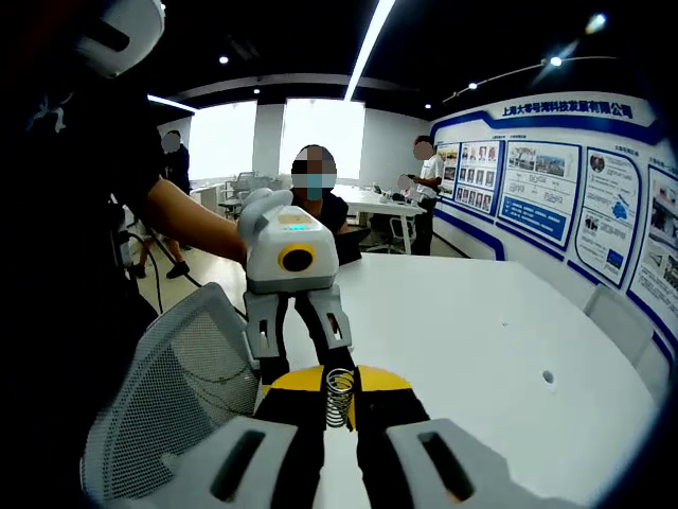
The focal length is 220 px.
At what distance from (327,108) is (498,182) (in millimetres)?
3567

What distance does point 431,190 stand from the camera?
8.233 feet

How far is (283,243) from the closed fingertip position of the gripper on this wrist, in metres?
0.093

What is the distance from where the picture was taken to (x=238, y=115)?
370.7 centimetres

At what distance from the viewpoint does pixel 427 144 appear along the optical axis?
7.392 feet

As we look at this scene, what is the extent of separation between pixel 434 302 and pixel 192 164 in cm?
559.8

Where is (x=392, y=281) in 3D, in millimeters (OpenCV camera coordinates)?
(154, 60, 679)

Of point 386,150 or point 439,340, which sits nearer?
point 439,340

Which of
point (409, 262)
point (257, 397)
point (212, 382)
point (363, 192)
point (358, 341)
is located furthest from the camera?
point (363, 192)

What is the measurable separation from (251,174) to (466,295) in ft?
14.121

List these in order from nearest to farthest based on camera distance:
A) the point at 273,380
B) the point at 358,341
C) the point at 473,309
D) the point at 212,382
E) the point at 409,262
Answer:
1. the point at 273,380
2. the point at 212,382
3. the point at 358,341
4. the point at 473,309
5. the point at 409,262

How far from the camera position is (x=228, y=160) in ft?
13.388

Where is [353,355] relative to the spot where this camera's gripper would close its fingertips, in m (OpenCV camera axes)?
(0.016, 0.112, 0.265)

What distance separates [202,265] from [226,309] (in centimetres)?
243.5

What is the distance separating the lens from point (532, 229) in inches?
70.09

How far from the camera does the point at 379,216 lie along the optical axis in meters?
2.662

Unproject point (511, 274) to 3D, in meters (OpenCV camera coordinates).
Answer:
(0.776, 0.055, 0.816)

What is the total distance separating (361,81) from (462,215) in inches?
118.72

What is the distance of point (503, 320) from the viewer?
1.629ft

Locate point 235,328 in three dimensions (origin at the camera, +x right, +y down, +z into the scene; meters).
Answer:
(-0.179, 0.110, 0.333)

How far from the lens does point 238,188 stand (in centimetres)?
364.4

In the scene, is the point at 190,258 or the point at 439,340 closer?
the point at 439,340

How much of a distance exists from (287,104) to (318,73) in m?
1.081

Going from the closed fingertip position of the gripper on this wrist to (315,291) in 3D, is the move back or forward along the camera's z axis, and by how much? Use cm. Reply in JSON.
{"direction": "forward", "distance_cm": 7.6}

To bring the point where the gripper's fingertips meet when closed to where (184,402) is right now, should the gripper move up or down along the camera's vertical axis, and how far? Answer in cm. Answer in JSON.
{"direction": "down", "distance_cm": 12.3}

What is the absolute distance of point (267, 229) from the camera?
15.6 cm

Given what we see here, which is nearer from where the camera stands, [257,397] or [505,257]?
[257,397]
